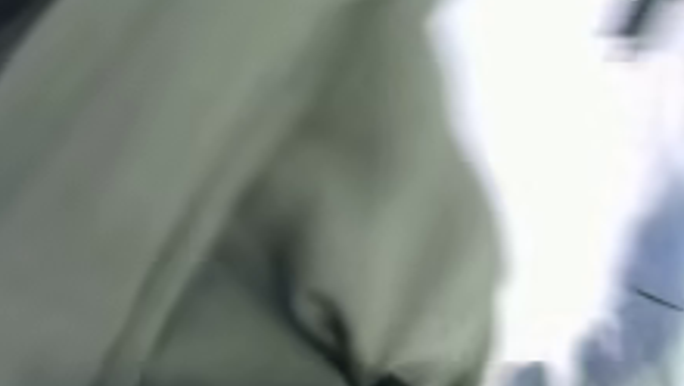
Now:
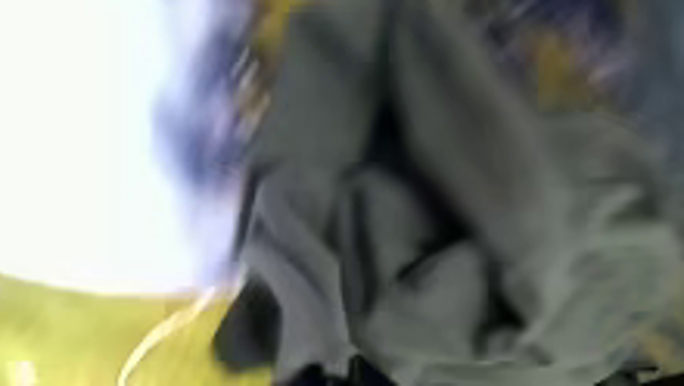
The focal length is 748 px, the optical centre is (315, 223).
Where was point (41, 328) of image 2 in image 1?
out of view
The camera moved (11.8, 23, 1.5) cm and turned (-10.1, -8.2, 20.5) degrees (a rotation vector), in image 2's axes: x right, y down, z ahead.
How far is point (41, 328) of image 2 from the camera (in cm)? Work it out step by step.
Same point in image 1: out of view, so can't triangulate
Depth by eye ≈ 27.6 cm
